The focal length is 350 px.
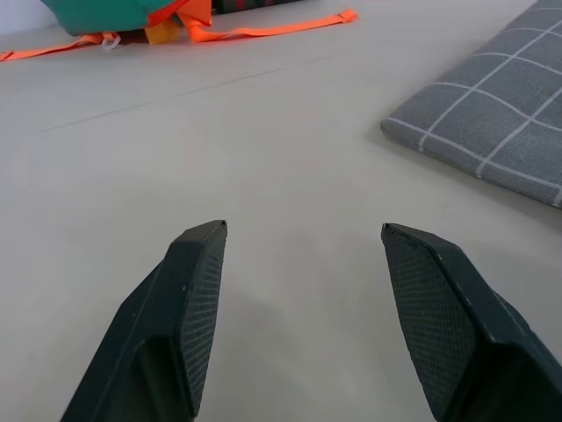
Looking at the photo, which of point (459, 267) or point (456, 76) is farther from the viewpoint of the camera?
point (456, 76)

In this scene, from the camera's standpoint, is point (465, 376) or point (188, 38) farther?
point (188, 38)

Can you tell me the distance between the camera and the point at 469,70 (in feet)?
0.68

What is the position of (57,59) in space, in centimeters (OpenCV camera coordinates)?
(-27.1, -19.1, 42.5)

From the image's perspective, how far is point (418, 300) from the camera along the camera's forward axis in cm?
7.8

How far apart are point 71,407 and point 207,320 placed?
0.03 meters

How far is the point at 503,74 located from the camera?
0.651 feet

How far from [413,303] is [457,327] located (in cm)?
1.9

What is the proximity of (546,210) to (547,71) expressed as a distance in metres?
0.10

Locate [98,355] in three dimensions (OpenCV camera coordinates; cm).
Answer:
(-3.0, 2.4, 5.7)

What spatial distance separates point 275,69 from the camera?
12.53 inches

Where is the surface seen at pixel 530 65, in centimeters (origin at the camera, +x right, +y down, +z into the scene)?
(15.1, -8.7, 20.0)

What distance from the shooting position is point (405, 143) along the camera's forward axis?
198mm

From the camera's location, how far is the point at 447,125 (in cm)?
18.7

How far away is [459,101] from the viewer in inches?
7.59

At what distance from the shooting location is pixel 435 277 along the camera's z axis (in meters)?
0.07

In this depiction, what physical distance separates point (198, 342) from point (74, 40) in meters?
0.54

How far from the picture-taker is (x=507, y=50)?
0.699ft

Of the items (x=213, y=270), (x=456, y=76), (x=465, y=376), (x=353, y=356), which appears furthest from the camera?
(x=456, y=76)

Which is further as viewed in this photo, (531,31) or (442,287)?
(531,31)

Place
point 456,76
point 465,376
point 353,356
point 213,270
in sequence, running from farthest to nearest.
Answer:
point 456,76
point 353,356
point 213,270
point 465,376

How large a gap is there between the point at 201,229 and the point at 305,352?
2.19 inches

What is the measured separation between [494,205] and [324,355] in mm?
111
